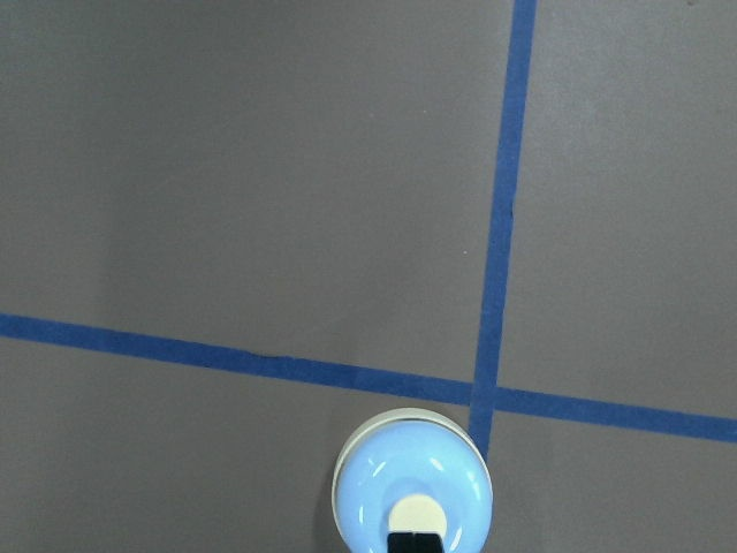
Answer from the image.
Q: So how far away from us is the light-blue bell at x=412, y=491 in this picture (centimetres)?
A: 18.5 centimetres
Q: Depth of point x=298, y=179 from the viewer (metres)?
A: 0.231 metres
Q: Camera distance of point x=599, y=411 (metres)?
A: 0.225 metres
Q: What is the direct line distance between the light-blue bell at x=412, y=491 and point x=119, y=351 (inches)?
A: 5.4 inches
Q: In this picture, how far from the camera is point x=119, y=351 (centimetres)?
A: 22.7 centimetres
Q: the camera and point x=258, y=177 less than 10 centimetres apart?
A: nope
